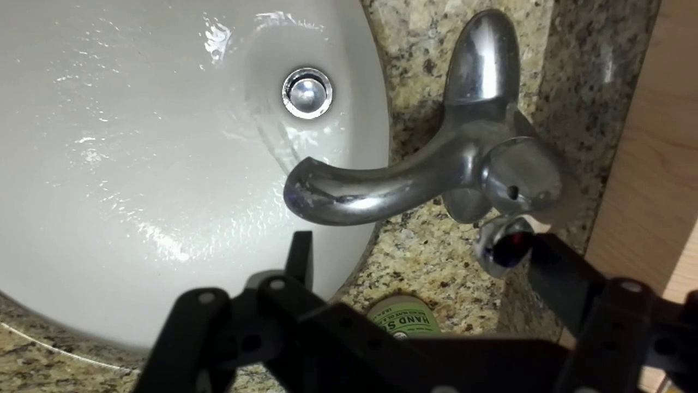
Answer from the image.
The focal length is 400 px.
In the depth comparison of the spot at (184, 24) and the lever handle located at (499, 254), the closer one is the lever handle located at (499, 254).
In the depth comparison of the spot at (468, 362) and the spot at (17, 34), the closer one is the spot at (468, 362).
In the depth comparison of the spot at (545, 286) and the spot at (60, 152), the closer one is the spot at (545, 286).
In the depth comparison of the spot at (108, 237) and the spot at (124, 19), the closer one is the spot at (124, 19).
